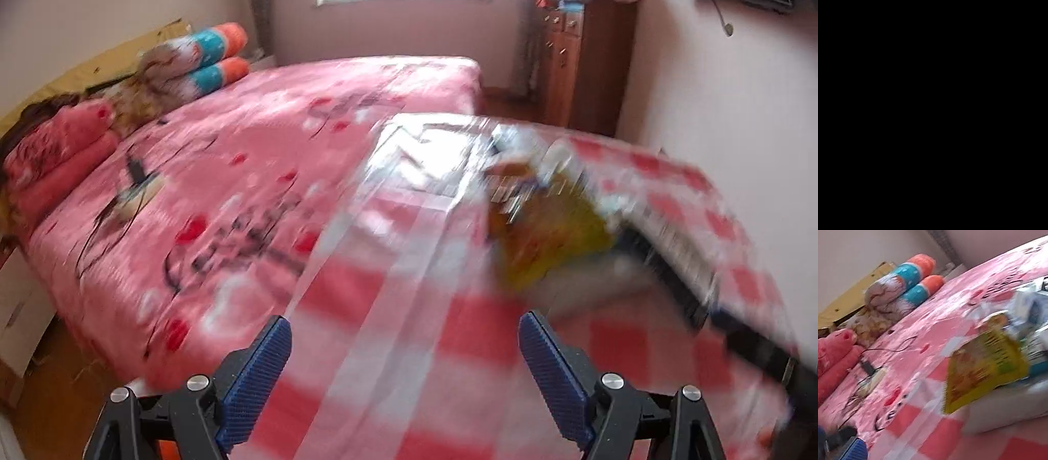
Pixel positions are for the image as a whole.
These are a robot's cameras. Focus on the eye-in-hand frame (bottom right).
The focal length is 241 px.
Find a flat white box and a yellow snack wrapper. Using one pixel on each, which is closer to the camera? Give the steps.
Flat white box: at (1022, 401), depth ≈ 20.8 cm
Yellow snack wrapper: at (983, 366), depth ≈ 24.1 cm
Comparison: 20.8 < 24.1
Closer: flat white box
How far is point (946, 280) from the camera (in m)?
2.49
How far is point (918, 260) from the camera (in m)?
2.10
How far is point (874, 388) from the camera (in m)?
0.98
